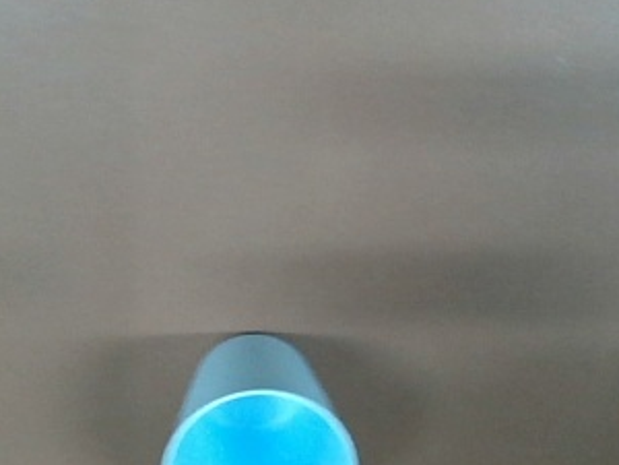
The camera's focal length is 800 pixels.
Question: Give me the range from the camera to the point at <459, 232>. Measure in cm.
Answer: 39.2

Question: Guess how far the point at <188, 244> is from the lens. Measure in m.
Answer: 0.381

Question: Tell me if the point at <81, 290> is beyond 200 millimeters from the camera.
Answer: Yep

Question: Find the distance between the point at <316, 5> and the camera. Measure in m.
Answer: 0.357

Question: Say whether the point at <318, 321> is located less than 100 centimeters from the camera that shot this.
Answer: Yep

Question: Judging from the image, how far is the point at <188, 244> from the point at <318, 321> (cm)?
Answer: 7.5

